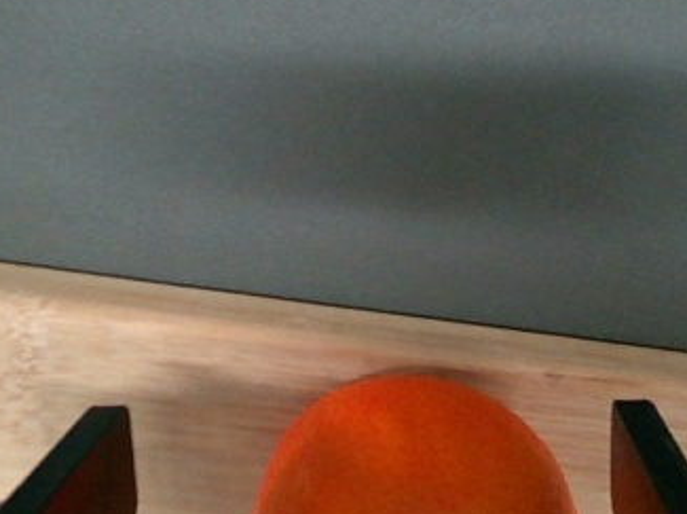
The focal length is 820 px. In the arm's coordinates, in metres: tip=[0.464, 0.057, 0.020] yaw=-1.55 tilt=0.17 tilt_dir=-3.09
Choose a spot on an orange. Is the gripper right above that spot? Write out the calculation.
Orange: at (417, 506)
Where the gripper would land: (375, 456)
Error right in the picture ~ 0.009 m
Error up in the picture ~ 0.011 m, ignoring height (the point only appears below the landing spot because of the viewpoint)
Picture right, in the arm's axes = (cos(yaw), sin(yaw)) = (cos(-1.55), sin(-1.55)) = (0.021, -1.000)
Picture up, in the arm's axes = (-sin(yaw), cos(yaw)) = (1.000, 0.021)
Move = error right * picture right + error up * picture up = 0.009 * (0.021, -1.000) + 0.011 * (1.000, 0.021) = (0.011, -0.009) m
Goal = tip + move = (0.464, 0.057) + (0.011, -0.009) = (0.475, 0.048) m
Length of the move = sqrt(0.011**2 + (-0.009)**2) = 0.014 m
Lined up (within 0.02 m)? 0.014 < 0.02, so yes
